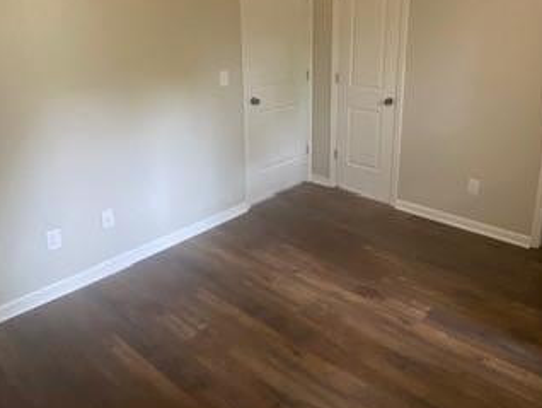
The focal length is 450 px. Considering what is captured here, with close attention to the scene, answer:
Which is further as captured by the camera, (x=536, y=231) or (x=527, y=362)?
(x=536, y=231)

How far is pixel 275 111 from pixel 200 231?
1160 millimetres

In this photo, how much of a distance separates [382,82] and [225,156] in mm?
1410

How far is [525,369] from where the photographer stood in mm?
2124

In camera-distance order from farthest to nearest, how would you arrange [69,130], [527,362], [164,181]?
[164,181], [69,130], [527,362]

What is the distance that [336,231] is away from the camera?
345cm

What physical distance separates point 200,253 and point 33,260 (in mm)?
977

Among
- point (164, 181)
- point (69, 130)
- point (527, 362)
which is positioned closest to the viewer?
point (527, 362)

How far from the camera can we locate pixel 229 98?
336 centimetres

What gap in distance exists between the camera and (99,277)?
302 cm

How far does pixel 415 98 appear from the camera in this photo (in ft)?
11.0

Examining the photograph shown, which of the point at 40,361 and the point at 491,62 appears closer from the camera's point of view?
the point at 40,361

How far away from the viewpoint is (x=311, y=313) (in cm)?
259

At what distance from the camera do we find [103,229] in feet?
9.78

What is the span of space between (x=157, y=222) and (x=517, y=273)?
2.41 m

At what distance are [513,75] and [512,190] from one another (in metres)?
0.81

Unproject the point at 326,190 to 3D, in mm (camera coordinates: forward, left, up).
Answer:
(4189, -540, 160)

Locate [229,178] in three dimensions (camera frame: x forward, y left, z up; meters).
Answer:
(3.60, 0.31, 0.24)

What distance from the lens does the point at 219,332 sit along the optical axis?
250cm

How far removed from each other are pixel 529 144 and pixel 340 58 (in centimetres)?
169

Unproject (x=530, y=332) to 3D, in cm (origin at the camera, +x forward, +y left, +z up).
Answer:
(234, -136, -65)

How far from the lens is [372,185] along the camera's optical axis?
393cm
